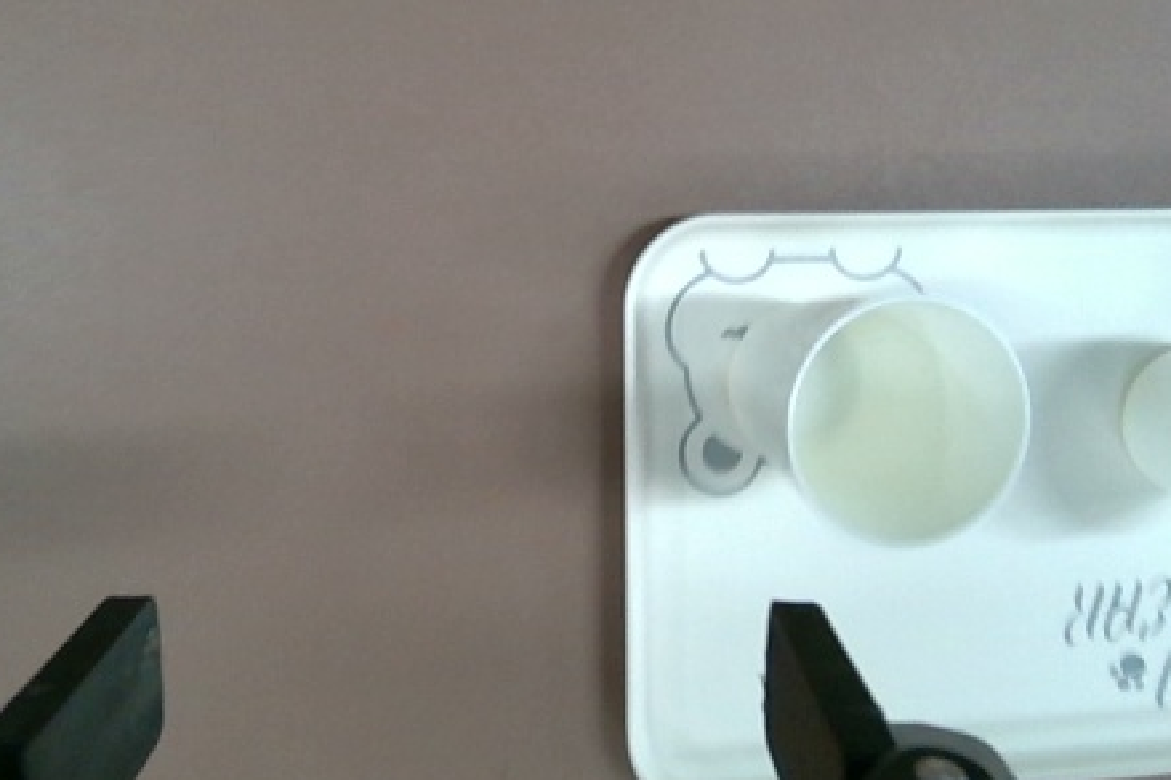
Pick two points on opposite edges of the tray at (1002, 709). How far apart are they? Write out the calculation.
Actual span ≈ 21.1 cm
Opposite edges: (995, 214), (1000, 754)
Span in pixels = √((1000 - 995)² + (754 - 214)²) = 540 px
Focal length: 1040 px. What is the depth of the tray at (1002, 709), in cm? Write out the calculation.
Depth = focal length · actual span / span in pixels = 1040 · 21.1 / 540 = 40.6 cm
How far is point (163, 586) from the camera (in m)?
0.359
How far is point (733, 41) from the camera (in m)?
0.378
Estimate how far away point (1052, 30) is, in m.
0.394
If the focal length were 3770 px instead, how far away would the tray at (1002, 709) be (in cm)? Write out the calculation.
Depth = focal length · actual span / span in pixels = 3770 · 21.1 / 540 = 147.3 cm
